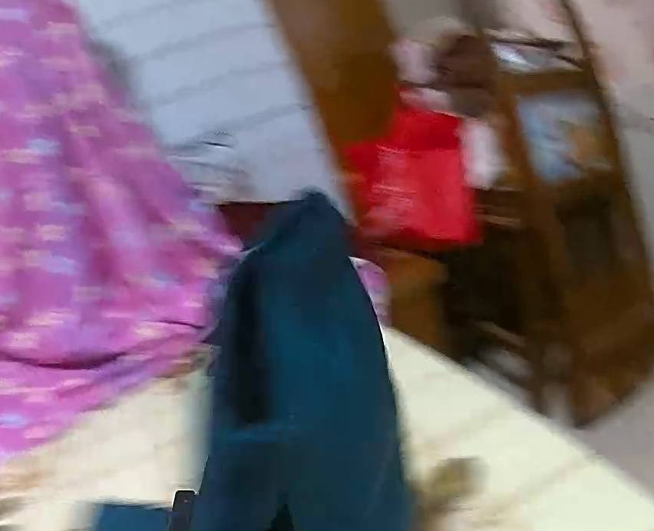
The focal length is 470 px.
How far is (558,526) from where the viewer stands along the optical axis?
264 mm

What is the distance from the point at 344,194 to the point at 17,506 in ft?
3.402

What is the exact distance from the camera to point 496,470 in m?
0.336

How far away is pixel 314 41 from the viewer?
117.0 cm

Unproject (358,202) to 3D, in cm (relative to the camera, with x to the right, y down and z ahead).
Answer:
(8.7, -16.7, 124.2)

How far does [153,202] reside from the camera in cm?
87.9

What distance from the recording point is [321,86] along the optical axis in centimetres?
118.8

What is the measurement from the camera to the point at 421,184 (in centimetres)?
98.4

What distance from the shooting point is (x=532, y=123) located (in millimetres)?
886

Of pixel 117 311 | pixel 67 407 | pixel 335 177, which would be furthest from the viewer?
pixel 335 177

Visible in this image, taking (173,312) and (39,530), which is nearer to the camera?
(39,530)

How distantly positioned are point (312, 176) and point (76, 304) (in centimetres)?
66.4

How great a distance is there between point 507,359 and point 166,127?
1.028 m

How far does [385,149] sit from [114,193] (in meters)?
0.605

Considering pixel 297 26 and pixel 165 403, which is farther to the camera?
pixel 297 26

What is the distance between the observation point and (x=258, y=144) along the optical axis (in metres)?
1.158

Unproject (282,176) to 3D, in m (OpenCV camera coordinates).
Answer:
(-0.104, -0.229, 1.194)
